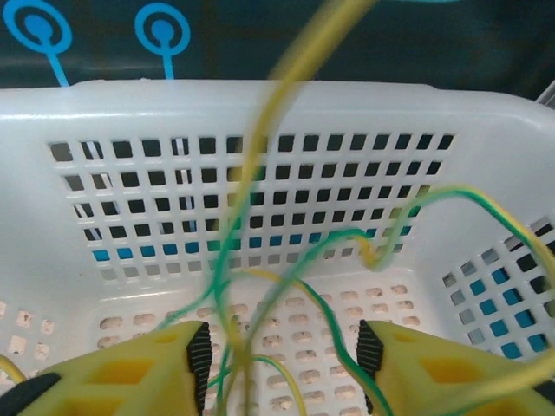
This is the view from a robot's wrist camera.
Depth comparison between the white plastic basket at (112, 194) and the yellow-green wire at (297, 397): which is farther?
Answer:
The yellow-green wire, it's more distant.
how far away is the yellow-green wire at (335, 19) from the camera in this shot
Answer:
Approximately 11.6 cm.
